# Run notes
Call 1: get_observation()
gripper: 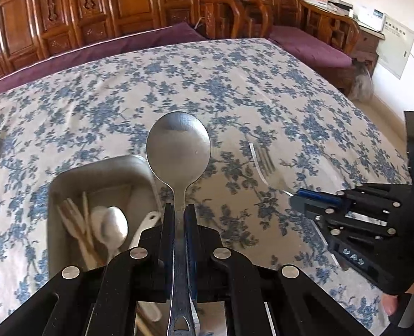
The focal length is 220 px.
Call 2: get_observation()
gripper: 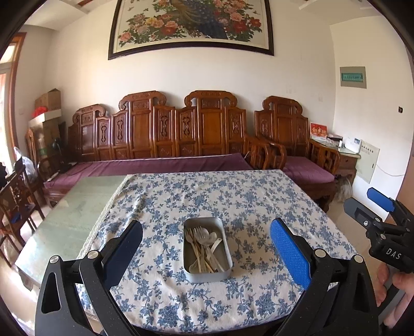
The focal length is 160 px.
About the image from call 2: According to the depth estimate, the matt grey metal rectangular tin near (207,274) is 323 millimetres from the camera.
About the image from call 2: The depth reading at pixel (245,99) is 1474 millimetres.
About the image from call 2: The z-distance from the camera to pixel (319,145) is 1364 millimetres.
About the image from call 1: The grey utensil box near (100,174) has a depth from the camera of 238 millimetres.
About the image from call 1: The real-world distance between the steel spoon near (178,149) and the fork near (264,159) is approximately 196 millimetres.
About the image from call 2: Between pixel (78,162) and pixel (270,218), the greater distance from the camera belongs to pixel (78,162).
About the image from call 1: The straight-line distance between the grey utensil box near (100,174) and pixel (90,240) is 80 millimetres.
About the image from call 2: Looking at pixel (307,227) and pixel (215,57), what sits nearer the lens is pixel (307,227).
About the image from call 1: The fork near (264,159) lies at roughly 311 millimetres from the camera.
